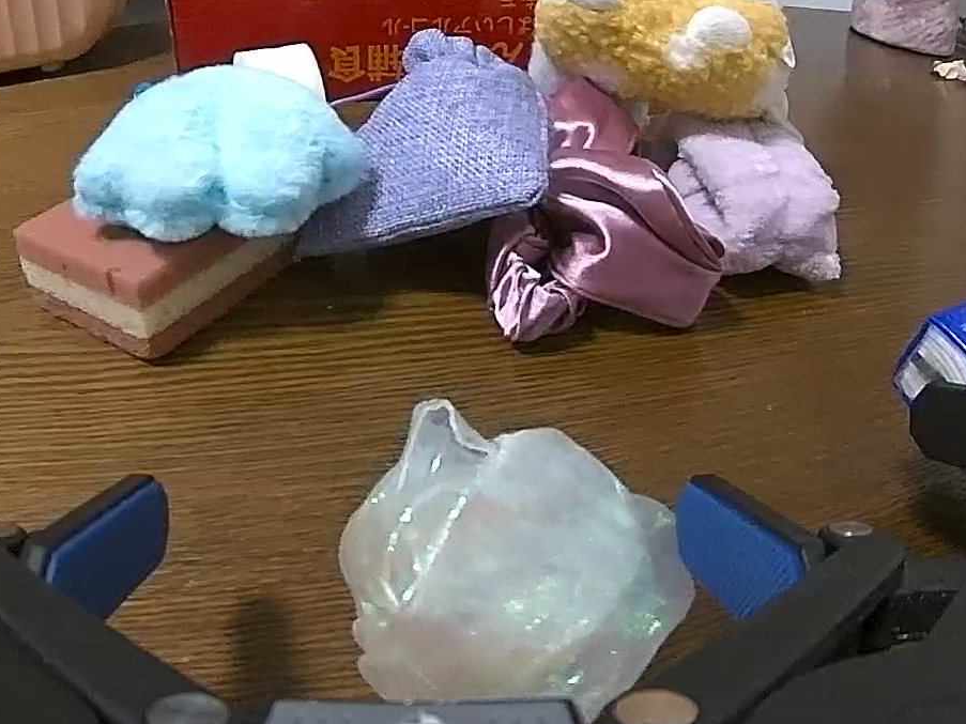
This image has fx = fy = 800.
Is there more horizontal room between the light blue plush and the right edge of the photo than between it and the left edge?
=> yes
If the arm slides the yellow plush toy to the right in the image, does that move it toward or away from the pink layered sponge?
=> away from
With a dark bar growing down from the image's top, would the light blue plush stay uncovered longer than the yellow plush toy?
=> yes
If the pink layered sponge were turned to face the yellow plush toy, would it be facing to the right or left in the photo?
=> right
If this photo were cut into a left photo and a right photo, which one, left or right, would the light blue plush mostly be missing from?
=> right
